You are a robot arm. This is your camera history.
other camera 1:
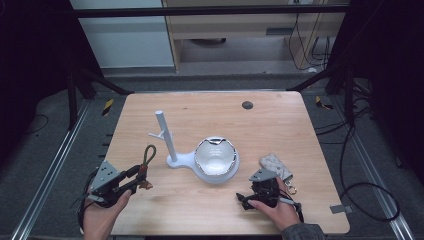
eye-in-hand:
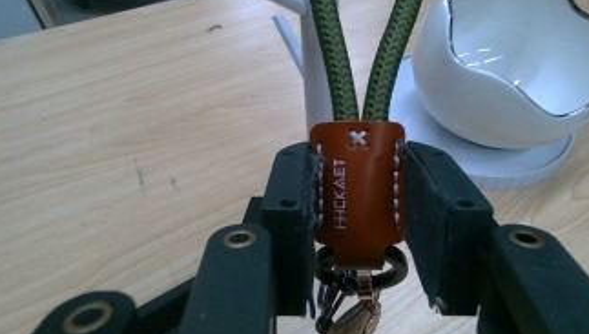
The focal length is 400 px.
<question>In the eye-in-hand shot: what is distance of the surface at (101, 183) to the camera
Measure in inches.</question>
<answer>11.6 inches.</answer>
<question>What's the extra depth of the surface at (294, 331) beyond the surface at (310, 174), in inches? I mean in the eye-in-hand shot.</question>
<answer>4.8 inches.</answer>
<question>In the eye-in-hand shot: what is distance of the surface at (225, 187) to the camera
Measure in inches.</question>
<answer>11.3 inches.</answer>
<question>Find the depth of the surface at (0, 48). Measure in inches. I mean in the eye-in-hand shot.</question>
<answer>17.0 inches.</answer>
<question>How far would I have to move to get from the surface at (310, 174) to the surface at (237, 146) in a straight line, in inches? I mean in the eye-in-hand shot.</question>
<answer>9.0 inches.</answer>
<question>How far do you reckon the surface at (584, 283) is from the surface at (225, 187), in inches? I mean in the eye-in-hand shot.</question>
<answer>9.7 inches.</answer>
